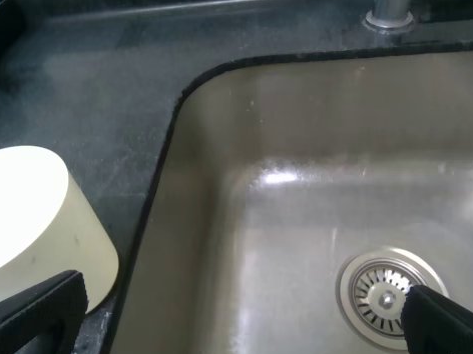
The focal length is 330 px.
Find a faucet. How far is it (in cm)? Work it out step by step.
Location: (389, 19)
Endpoints: (365, 16), (412, 16)
Size in the image = 412 − 365 = 47 px
Physical size ≈ 5.0 cm
Distance = focal length × physical size / size in the image = 330 × 5.0 / 47 = 35.1 cm
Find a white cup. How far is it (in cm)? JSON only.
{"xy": [15, 230], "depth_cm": 13.9}
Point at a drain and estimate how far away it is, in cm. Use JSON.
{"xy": [380, 274], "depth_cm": 38.5}
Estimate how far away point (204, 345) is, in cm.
34.4
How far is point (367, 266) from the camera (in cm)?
39.3
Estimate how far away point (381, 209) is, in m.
0.433
